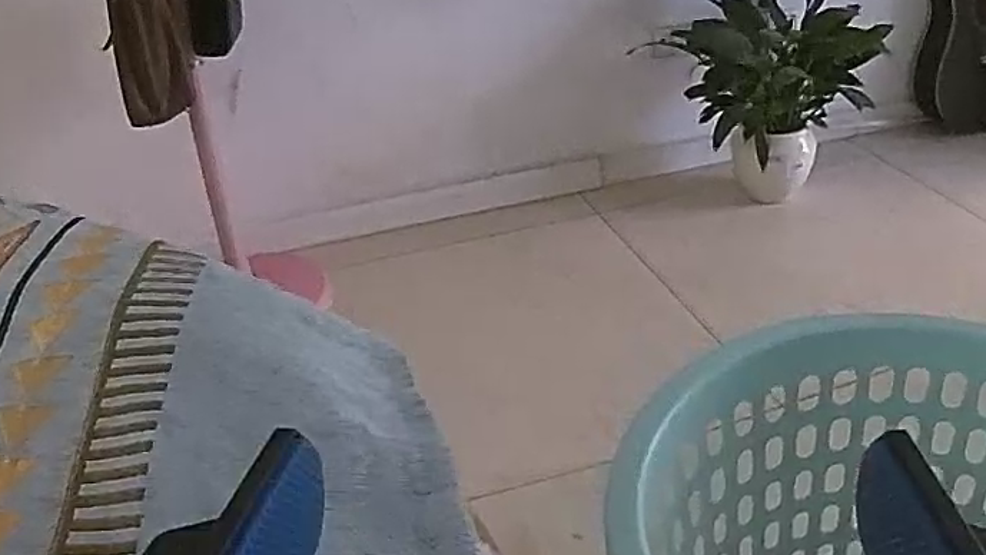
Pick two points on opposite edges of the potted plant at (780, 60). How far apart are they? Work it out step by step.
Actual size ≈ 42.4 cm
Opposite edges: (701, 116), (857, 8)
Size in pixels = sqrt((857 - 701)^2 + (116 - 8)^2) = 190 px
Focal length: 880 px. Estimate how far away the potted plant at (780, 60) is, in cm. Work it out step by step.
Depth = focal length * actual size / size in pixels = 880 * 42.4 / 190 = 196.4 cm
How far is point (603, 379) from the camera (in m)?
1.48
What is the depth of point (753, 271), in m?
1.75
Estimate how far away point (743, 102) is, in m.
1.85
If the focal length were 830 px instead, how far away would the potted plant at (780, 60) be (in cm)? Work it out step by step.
Depth = focal length * actual size / size in pixels = 830 * 42.4 / 190 = 185.2 cm
